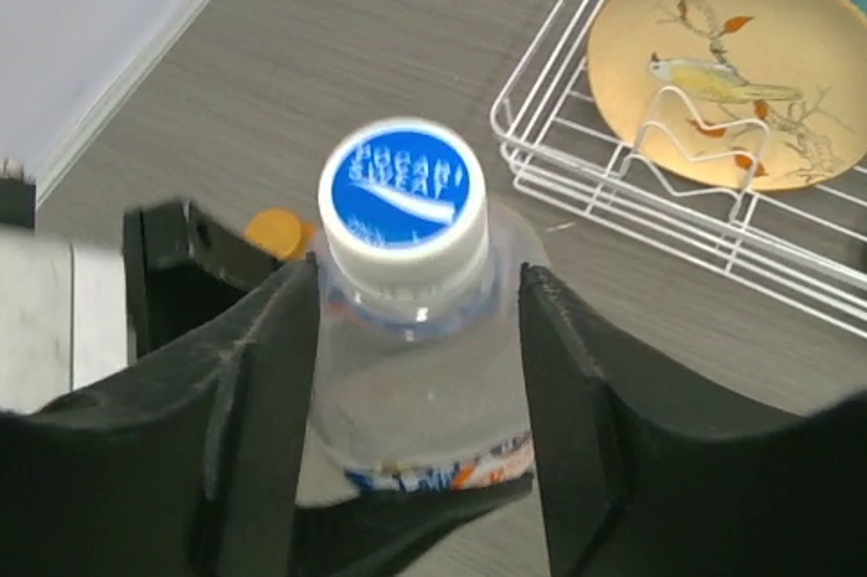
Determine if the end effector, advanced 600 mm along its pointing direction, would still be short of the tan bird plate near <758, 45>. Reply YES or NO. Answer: NO
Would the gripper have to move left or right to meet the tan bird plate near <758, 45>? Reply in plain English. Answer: Right!
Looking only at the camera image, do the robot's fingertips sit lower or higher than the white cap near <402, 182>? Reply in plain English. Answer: In the camera image, the robot's fingertips appear lower than the white cap near <402, 182>.
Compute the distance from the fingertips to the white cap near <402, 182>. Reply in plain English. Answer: It measures 35 mm.
